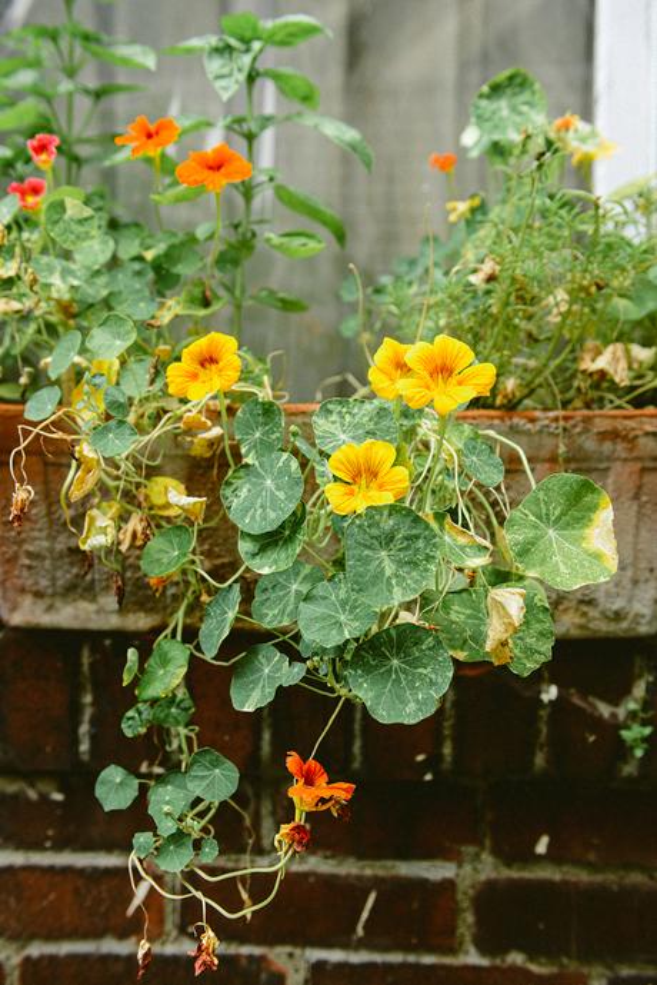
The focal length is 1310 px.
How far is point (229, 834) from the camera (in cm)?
113.4
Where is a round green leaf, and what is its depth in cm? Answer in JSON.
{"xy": [564, 532], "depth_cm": 89.6}
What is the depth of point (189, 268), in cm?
114.4
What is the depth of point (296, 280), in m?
1.352
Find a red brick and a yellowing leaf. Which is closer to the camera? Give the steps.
Red brick: at (343, 912), depth ≈ 112.7 cm
Yellowing leaf: at (503, 621), depth ≈ 85.2 cm
Comparison: 85.2 < 112.7
Answer: yellowing leaf
